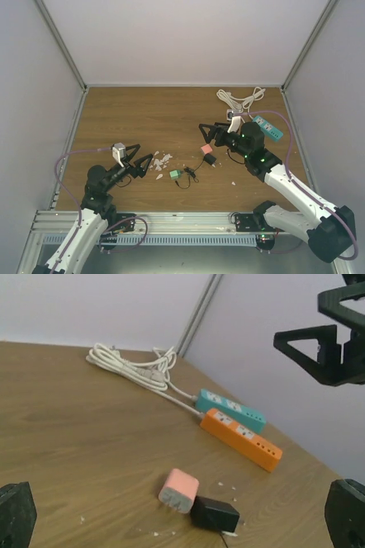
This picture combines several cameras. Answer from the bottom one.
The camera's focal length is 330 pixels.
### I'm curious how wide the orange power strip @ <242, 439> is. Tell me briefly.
4.7 centimeters

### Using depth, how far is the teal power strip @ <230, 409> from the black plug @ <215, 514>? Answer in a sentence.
It comes to 33.6 centimeters.

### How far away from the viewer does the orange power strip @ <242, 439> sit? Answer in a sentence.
I'd estimate 59.8 centimeters.

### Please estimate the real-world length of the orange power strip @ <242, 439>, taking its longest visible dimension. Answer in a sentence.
It's about 15.6 centimeters long.

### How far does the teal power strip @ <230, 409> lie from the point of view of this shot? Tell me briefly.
Roughly 69.3 centimeters.

